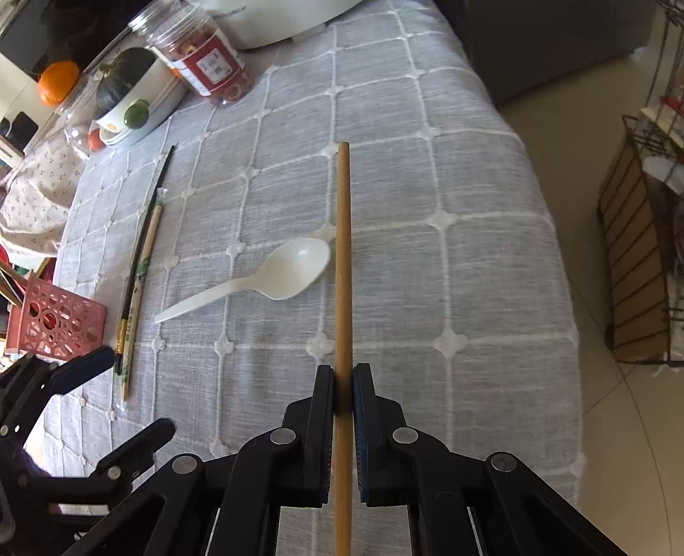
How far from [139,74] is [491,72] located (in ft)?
1.777

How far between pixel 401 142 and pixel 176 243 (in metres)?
0.202

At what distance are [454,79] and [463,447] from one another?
0.835 ft

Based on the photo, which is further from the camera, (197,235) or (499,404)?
(197,235)

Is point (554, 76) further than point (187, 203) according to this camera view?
Yes

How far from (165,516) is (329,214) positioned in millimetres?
186

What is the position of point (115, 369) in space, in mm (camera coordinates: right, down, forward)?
(-212, 76, 231)

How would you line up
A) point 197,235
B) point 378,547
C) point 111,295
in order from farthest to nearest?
point 111,295 > point 197,235 > point 378,547

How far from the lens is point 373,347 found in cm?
16.8

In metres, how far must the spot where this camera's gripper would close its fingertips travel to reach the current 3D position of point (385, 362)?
0.040

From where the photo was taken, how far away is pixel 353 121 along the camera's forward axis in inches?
8.64

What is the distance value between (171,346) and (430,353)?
18.9cm

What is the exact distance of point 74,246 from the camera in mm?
330

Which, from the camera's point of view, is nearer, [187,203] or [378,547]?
[378,547]

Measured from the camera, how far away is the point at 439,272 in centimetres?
16.7

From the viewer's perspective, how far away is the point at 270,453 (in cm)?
7.1

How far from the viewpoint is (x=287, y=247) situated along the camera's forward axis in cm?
20.5

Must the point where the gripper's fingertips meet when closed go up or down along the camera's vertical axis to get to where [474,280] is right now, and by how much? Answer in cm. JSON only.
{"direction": "up", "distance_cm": 4.0}

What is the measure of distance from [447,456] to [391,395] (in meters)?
0.087

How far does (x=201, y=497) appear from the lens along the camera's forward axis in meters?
0.061

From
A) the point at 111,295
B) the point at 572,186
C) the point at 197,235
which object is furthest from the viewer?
the point at 572,186

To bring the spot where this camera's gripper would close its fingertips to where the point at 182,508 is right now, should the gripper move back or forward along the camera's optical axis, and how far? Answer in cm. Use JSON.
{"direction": "back", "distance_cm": 8.0}

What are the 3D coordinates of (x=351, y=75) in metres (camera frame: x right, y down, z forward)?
(0.008, -0.190, 0.236)

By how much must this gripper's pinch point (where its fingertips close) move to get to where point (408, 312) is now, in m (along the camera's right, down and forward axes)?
(0.034, -0.023, 0.038)

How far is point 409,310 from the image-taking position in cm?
16.7

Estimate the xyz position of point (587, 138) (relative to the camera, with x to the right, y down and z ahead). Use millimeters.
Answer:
(501, -307, 446)

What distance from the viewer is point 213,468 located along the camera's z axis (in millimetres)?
70
